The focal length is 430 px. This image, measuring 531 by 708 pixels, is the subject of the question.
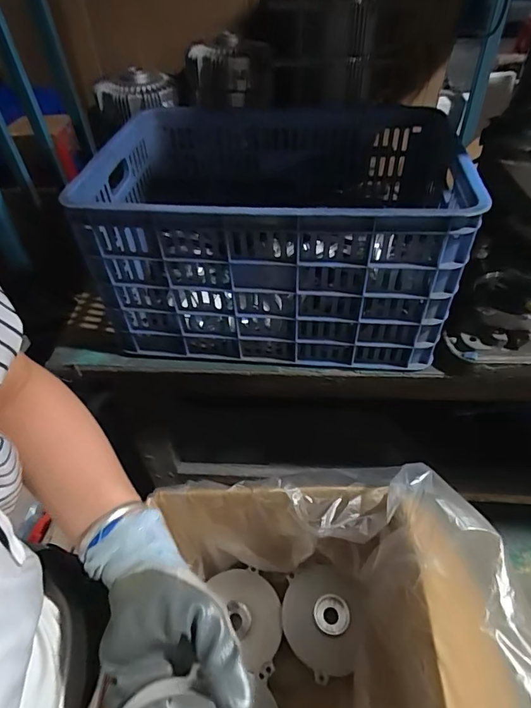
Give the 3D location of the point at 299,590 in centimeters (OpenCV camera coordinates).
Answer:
(4.2, 28.7, 52.1)

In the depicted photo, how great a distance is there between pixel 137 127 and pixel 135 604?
2.857 feet

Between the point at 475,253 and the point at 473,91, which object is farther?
the point at 473,91

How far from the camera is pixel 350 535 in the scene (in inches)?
15.27

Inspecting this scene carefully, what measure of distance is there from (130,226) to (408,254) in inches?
16.97

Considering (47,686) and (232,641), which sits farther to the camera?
(47,686)

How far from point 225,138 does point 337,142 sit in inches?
10.62

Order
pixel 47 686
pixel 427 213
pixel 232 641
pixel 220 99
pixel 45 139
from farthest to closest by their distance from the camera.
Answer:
pixel 45 139, pixel 220 99, pixel 427 213, pixel 47 686, pixel 232 641

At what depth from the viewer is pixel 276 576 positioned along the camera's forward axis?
532 mm

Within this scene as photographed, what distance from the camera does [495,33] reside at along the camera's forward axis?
2.805 feet

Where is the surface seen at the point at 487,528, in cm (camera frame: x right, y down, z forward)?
(17.9, 14.0, 34.5)

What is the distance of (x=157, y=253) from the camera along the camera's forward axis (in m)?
0.656

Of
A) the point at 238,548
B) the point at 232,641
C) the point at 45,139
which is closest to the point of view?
the point at 232,641

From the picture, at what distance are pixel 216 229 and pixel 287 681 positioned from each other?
0.556 meters

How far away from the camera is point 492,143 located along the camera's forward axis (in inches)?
28.55

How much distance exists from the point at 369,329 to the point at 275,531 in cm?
41.7

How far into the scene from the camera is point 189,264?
655 millimetres

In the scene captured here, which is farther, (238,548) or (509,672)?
(238,548)

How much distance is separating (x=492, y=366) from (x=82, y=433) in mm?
644

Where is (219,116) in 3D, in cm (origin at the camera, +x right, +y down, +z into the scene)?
(-10.3, -52.5, 94.7)

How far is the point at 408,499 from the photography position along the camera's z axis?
378 millimetres

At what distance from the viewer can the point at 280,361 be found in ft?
2.568

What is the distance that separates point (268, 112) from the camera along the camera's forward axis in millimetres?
861
